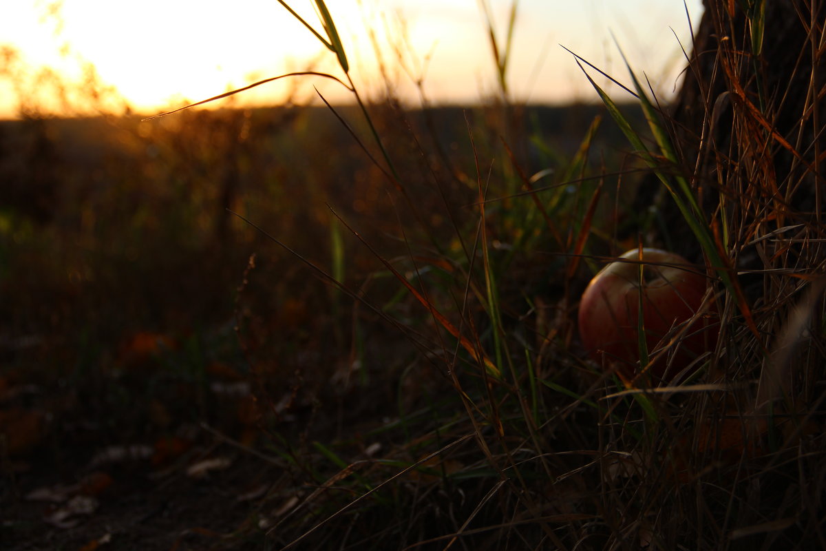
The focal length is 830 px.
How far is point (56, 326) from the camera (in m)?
0.837
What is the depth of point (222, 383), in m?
0.790
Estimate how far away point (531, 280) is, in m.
0.685
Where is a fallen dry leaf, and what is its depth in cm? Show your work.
Position in the image: (71, 512)
Opposite edges: (48, 523), (98, 501)
Size in the image = √((98 - 48)² + (523 - 501)²) = 55 px
Actual size ≈ 4.1 cm
Distance = focal length · actual size / size in the image = 830 · 4.1 / 55 = 61.9 cm
